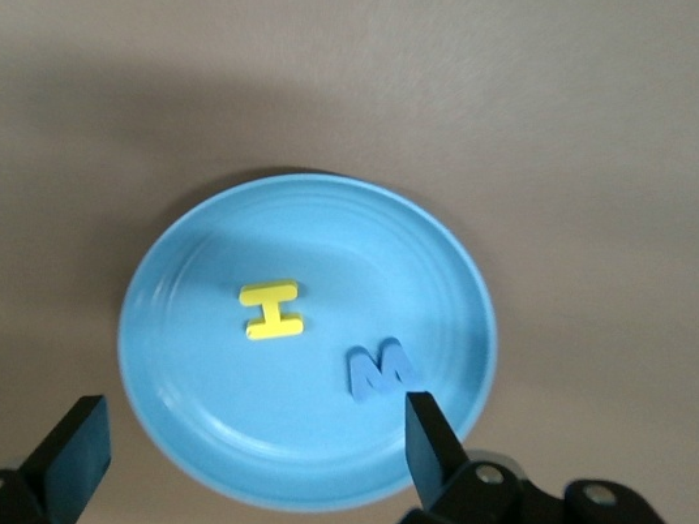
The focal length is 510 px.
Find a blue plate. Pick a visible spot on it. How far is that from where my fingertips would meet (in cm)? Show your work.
Where the fingertips would meet: pixel (257, 399), depth ≈ 16.4 cm
Blue plate: pixel (198, 424), depth ≈ 29.1 cm
Forward = object depth − fingertip depth = 29.1 − 16.4 = 12.7 cm
Right of the fingertips ≈ -4.3 cm
Down from the fingertips ≈ 6.1 cm
Total distance = √(forward² + right² + down²) = √(12.7² + (-4.3)² + 6.1²) = 14.7 cm
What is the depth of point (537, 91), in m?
0.253
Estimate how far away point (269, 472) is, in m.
0.296
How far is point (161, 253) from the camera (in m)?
0.256
